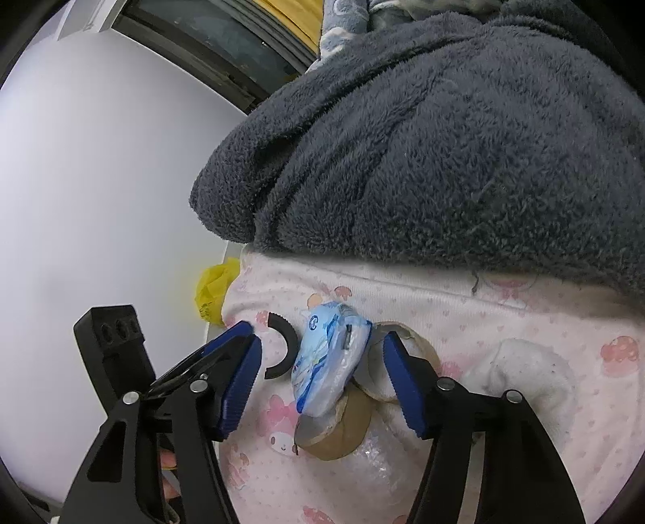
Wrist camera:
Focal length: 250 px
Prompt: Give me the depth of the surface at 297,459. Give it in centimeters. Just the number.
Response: 13.7

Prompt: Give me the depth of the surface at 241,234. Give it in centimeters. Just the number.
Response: 26.8

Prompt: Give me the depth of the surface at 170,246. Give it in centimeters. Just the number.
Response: 109.7

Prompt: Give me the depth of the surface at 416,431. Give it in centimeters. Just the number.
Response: 6.4

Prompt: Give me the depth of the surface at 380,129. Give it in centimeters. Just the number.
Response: 12.5

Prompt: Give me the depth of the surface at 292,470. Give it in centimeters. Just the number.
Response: 13.4

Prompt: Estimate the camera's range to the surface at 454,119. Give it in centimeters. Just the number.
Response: 9.0

